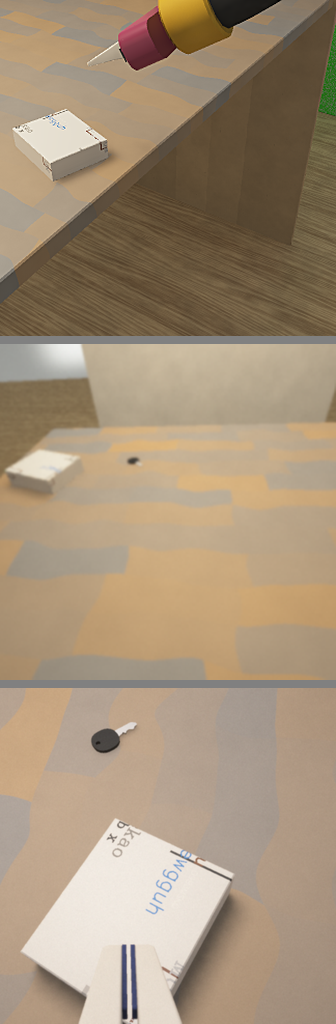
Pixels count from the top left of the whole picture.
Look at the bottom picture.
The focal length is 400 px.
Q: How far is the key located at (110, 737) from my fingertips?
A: 9.6 inches
